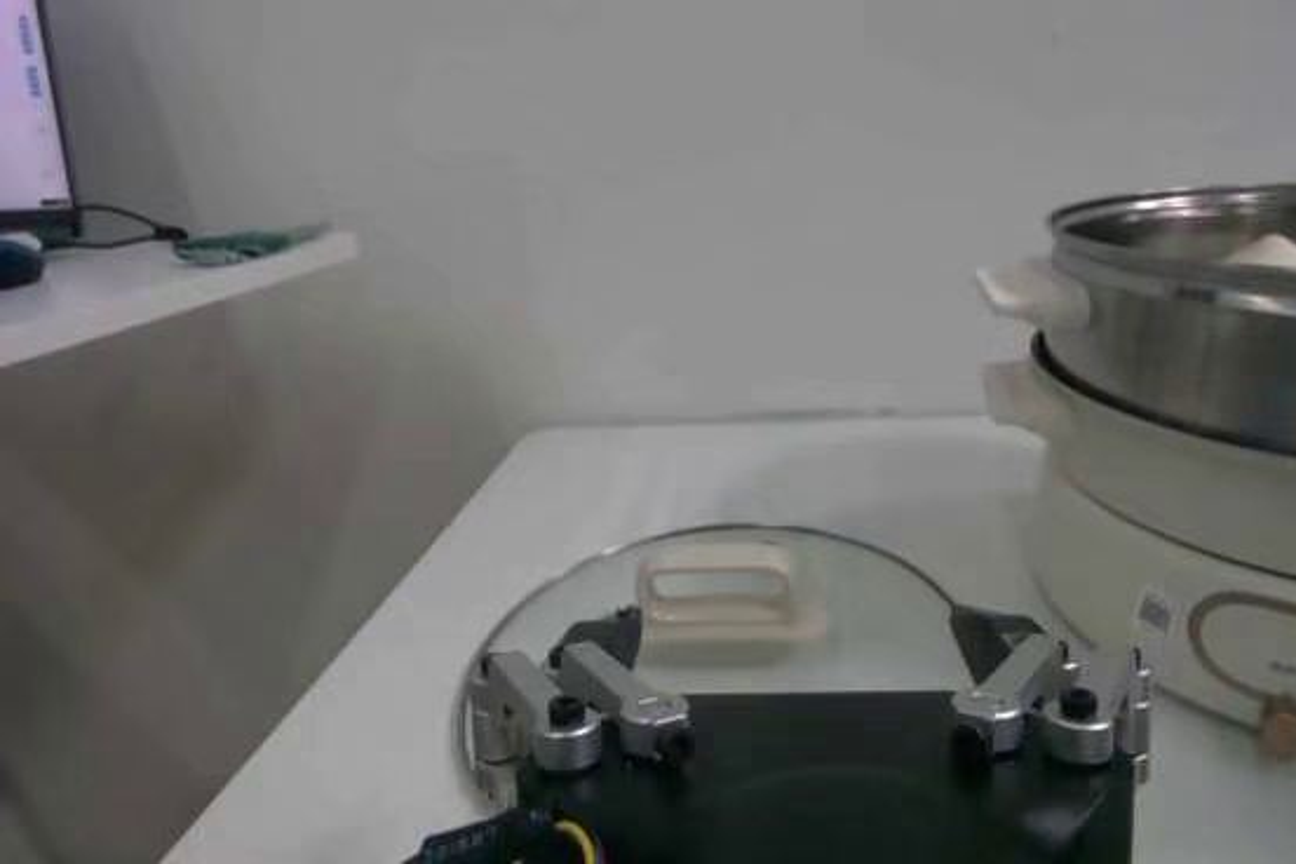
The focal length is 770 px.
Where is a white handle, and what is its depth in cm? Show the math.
Location: (1036, 294)
Opposite edges: (984, 295), (1088, 295)
Span in the image = 1088 - 984 = 104 px
Real span ≈ 4.9 cm
Depth = focal length · real span / span in the image = 770 · 4.9 / 104 = 36.3 cm
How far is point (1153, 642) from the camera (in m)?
0.37
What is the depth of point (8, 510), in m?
0.87
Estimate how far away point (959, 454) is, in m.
0.67
